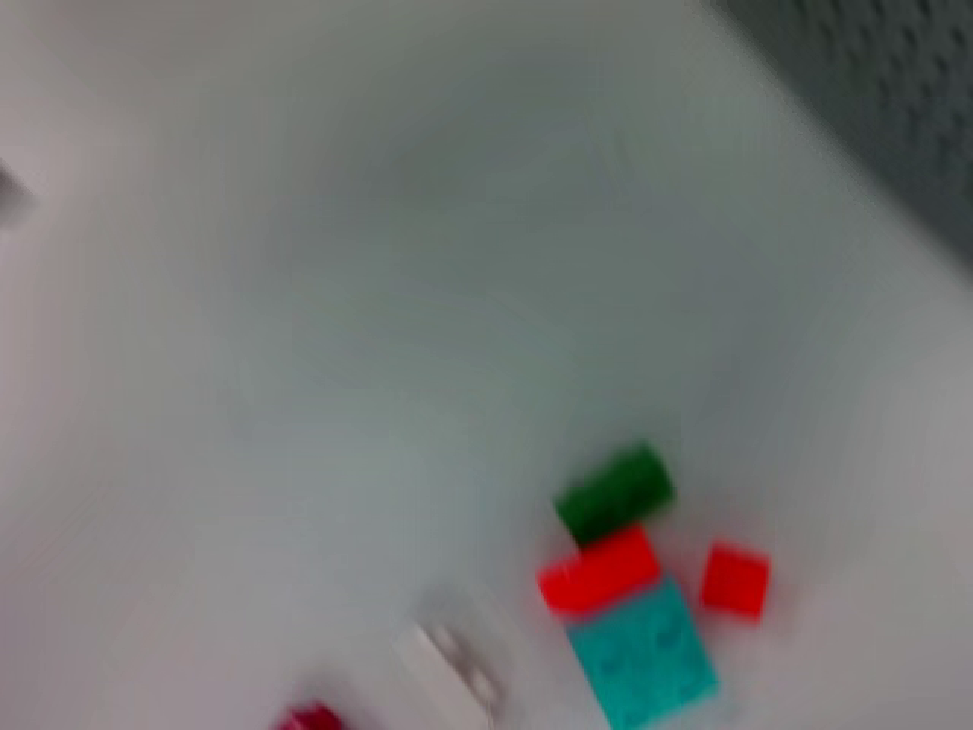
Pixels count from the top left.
### Determine the physical width of the red block @ (738,574). I need it in cm. Number only.
1.6

### What's the span of the small green block @ (630,487) along its longest direction (cm)? Number only.
3.3

### Depth to the red block @ (738,574), please. I need it in cm. Number only.
25.7

